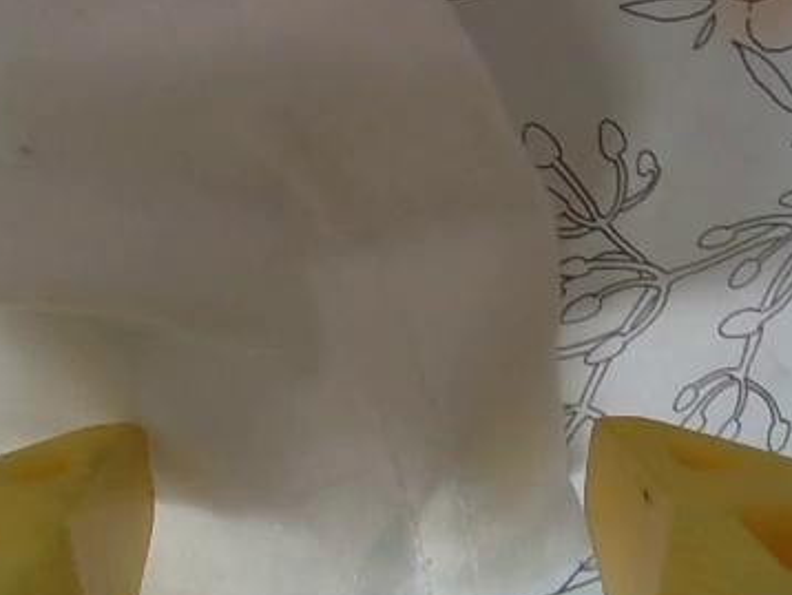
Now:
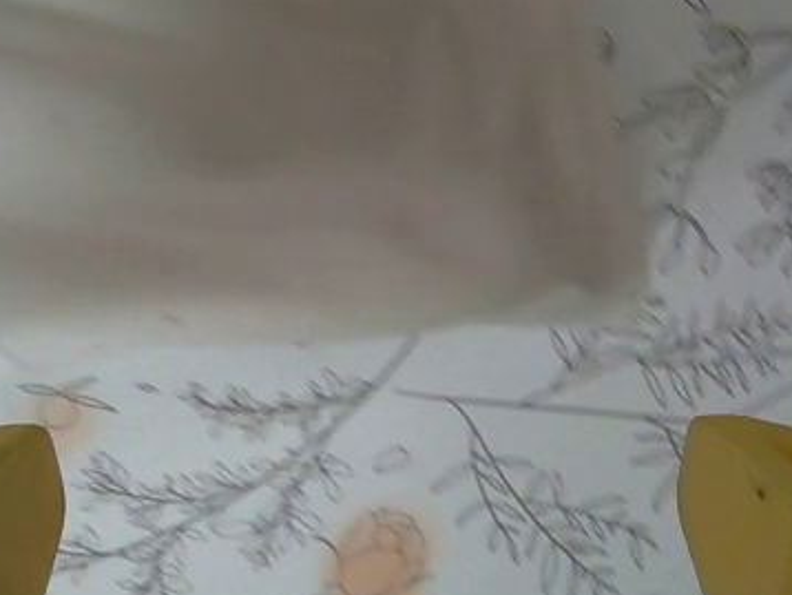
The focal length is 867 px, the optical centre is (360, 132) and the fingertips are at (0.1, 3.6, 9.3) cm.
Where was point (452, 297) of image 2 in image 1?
[392, 500]
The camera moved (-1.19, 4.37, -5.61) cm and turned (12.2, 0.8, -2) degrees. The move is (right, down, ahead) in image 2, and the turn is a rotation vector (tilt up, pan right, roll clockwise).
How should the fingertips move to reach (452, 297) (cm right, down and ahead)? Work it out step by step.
Same point in image 1: (392, 500)
Lens distortion: small
With the camera's turn undone = (392, 500) rotated by (-12.2, -0.8, 2) degrees = (365, 744)
Parallax in y = 744 - 297 = 447 px
Pixels from centre = 744 - 132 = 612 px
Depth = (focal length · move down - pixels from centre · move ahead) / parallax = (867 · 4.37 - 612 · (-5.61)) / 447 = (3788.79 - (-3433.32)) / 447 = 7222.11 / 447 = 16.2 cm
Right of the camera = (x - centre x) · depth / focal length = (452 - 360) · 16.2 / 867 = 1.7 cm
Down from the camera = (y - centre y) · depth / focal length = (297 - 132) · 16.2 / 867 = 3.1 cm
From the fingertips = (right, down, depth) - fingertips = (1.7, 3.1, 16.2) - (0.1, 3.6, 9.3) = (1.6, -0.5, 6.9) cm
Between the fingers? no
